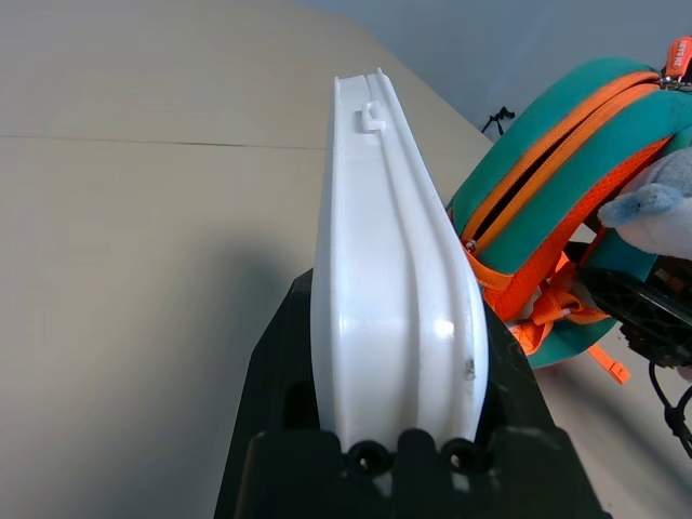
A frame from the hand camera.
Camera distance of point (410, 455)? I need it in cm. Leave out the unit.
6.0
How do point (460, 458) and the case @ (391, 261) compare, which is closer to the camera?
point (460, 458)
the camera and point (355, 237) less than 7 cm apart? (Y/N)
N.
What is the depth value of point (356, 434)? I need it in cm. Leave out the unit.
7.1
